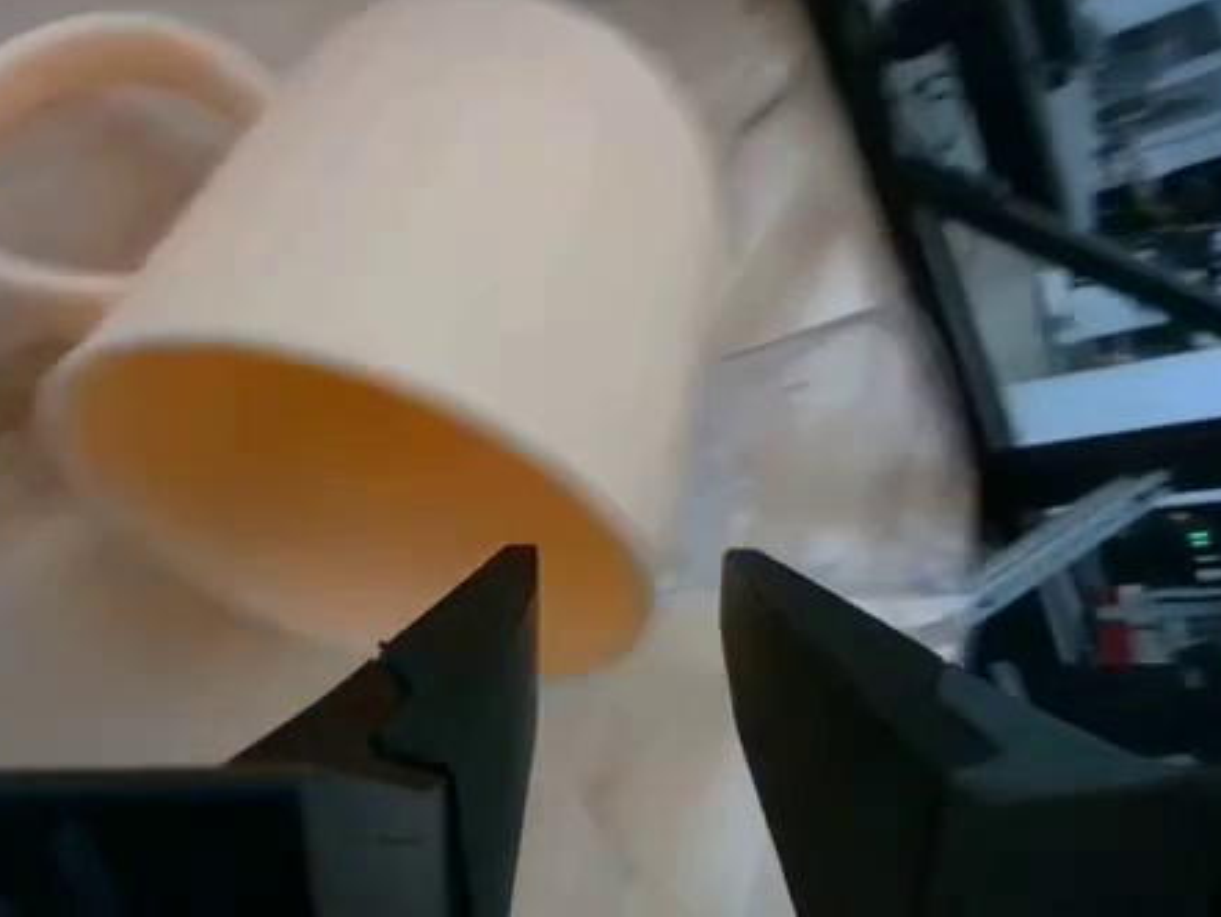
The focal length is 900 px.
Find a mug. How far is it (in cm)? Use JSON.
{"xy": [448, 252], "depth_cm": 10.6}
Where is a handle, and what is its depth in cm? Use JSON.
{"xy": [98, 48], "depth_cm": 14.1}
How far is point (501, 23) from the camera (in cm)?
13.3
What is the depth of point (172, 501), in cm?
13.4
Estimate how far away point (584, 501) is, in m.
0.107
